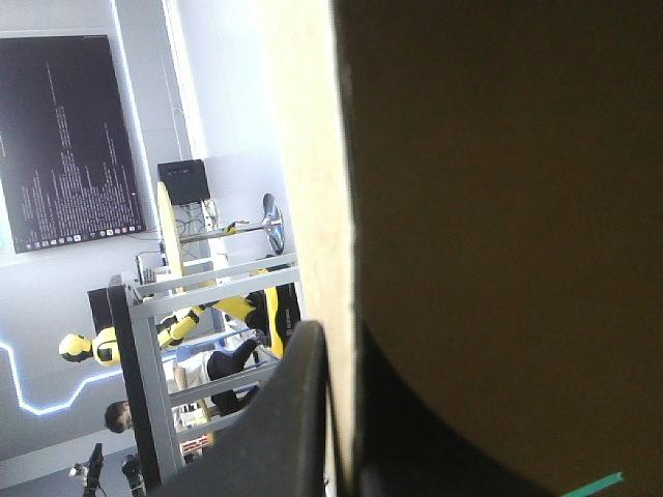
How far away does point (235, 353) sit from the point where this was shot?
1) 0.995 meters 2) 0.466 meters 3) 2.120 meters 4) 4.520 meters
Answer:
4
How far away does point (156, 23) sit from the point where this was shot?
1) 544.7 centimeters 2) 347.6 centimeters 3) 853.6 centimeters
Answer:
1
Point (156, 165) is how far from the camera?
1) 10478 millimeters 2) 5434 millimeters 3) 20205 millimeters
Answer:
2
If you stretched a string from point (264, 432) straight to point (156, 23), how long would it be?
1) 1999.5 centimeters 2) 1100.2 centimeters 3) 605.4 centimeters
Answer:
3
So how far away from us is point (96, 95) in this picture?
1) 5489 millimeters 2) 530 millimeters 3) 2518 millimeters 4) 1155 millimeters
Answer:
1
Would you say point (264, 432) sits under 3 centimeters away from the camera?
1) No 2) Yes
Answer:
1
